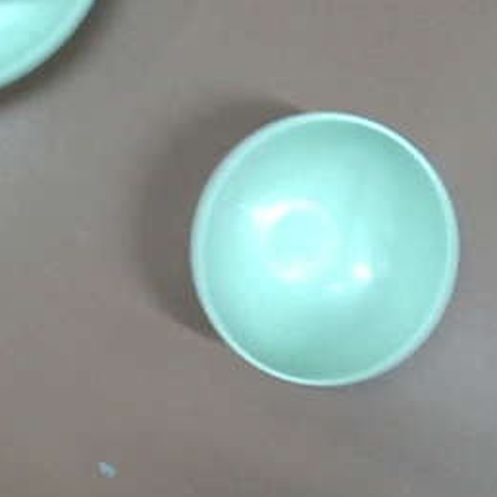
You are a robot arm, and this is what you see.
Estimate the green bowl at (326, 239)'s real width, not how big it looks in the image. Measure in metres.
It's about 0.135 m across.
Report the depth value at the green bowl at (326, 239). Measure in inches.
Close to 16.2 in.
